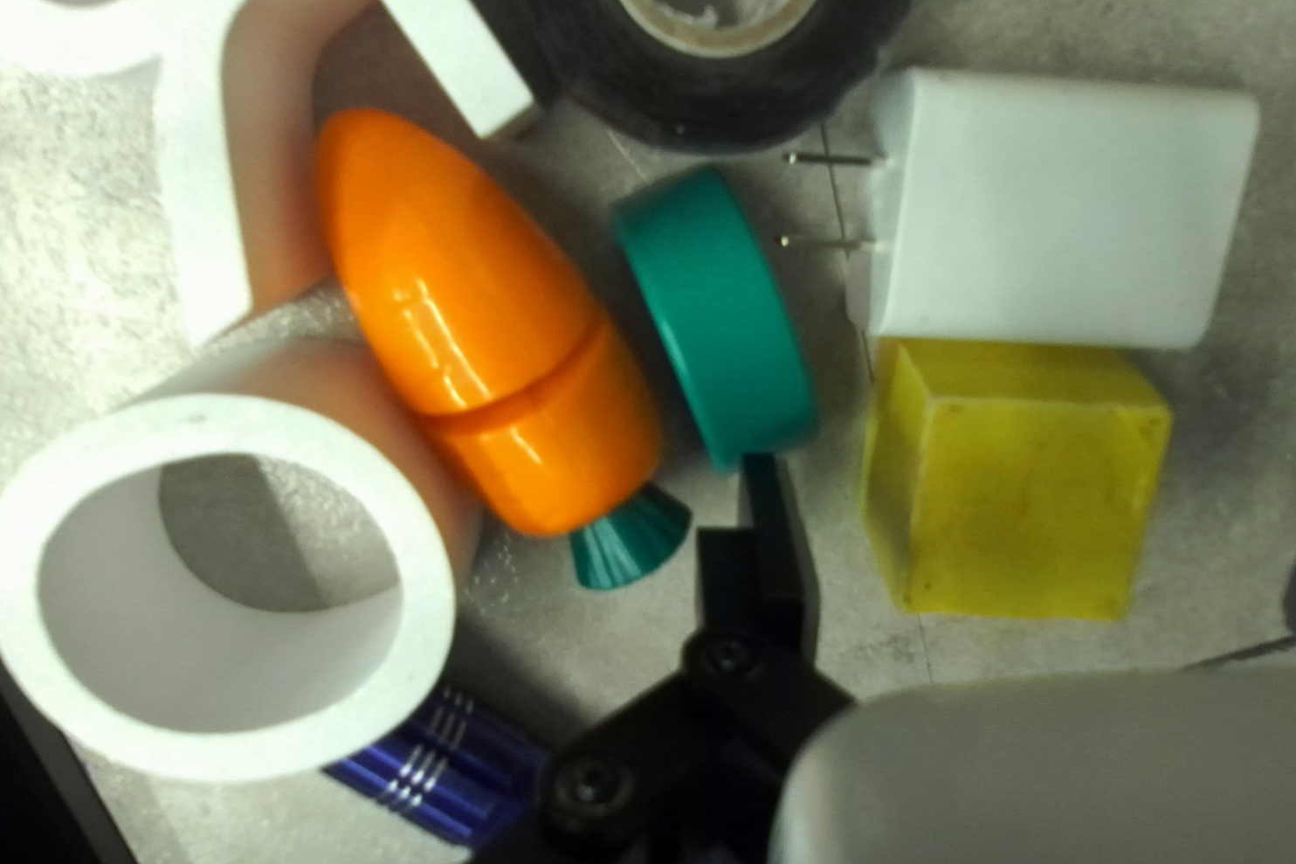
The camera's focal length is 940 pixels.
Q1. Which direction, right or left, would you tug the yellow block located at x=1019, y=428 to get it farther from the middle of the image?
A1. right

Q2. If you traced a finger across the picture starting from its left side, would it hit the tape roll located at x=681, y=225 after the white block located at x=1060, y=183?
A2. no

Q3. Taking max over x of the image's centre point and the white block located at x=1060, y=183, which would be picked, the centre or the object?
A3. the object

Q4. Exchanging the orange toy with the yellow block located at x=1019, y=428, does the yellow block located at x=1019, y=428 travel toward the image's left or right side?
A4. left

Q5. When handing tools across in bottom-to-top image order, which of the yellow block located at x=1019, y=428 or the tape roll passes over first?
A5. the yellow block

